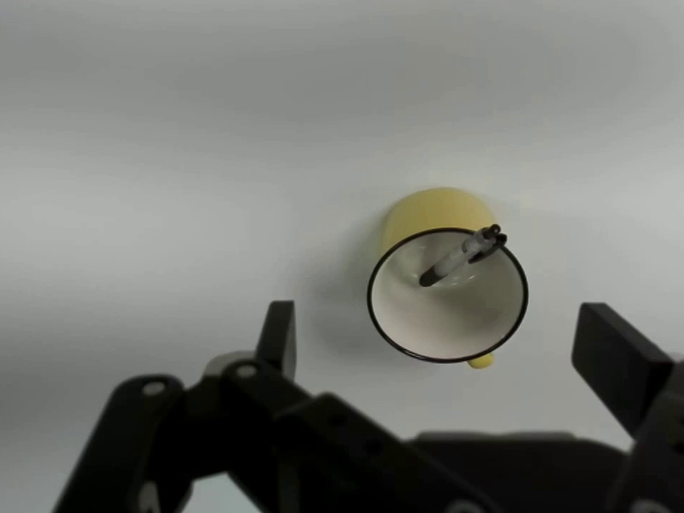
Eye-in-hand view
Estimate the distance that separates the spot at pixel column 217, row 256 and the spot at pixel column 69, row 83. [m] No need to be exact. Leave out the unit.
0.16
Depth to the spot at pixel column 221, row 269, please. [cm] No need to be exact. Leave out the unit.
43
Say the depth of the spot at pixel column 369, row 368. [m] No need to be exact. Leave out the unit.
0.46
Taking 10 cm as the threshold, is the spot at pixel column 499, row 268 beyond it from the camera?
yes
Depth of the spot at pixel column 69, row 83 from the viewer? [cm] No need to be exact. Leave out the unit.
37
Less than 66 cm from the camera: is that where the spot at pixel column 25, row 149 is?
yes
